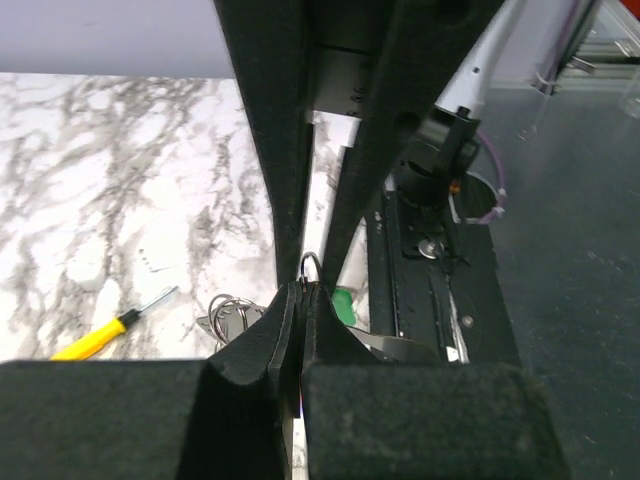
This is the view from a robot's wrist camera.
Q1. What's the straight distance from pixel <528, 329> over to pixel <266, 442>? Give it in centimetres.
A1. About 43.6 centimetres, straight-line.

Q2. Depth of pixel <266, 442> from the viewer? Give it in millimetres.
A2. That's 61 millimetres.

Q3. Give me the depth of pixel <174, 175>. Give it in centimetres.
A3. About 54.7 centimetres from the camera.

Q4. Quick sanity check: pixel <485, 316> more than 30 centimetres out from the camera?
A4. yes

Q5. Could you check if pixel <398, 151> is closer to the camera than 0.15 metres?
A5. yes

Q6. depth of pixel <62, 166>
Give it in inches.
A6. Close to 21.8 inches.

